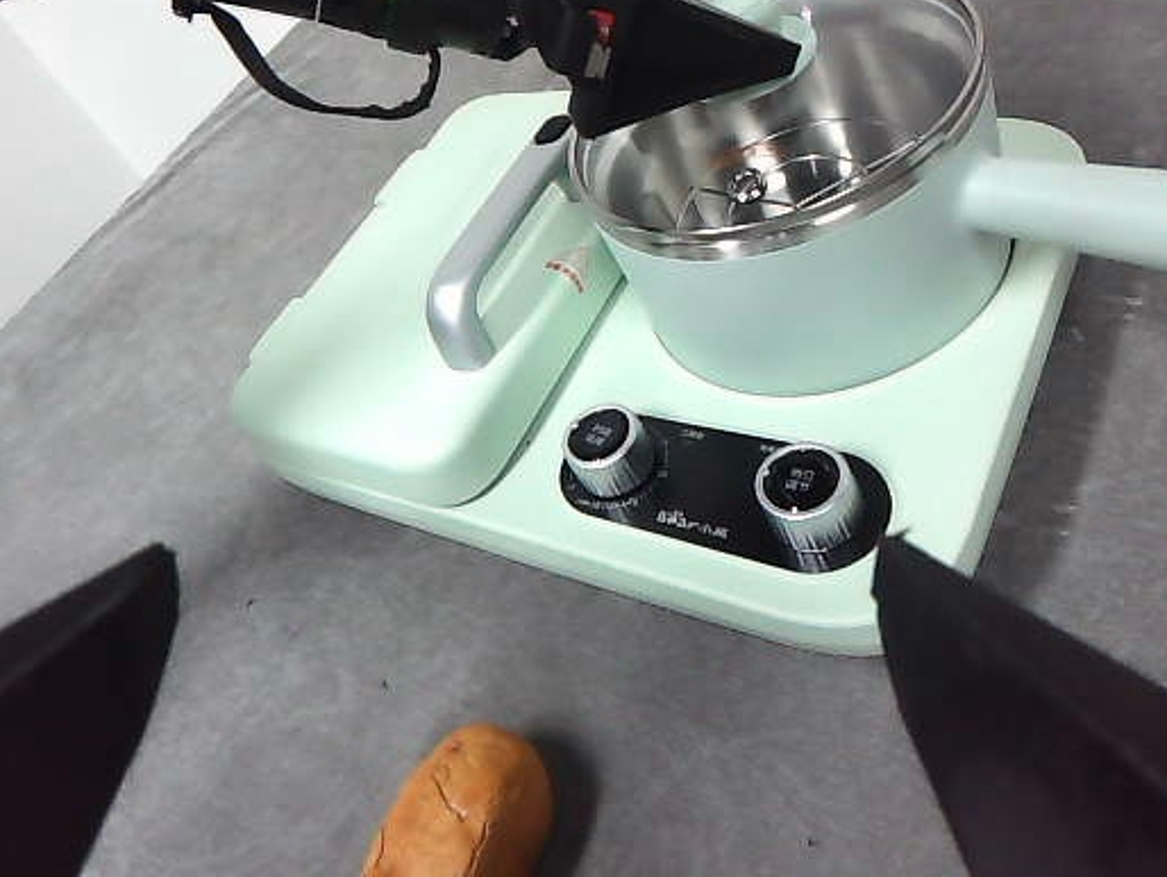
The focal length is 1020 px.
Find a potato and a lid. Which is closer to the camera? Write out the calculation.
Potato: at (468, 814), depth ≈ 35.4 cm
Lid: at (736, 173), depth ≈ 42.5 cm
Compare the depths: 35.4 < 42.5
Closer: potato
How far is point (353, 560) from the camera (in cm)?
52.6
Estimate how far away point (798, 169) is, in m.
0.416
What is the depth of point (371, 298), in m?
0.524
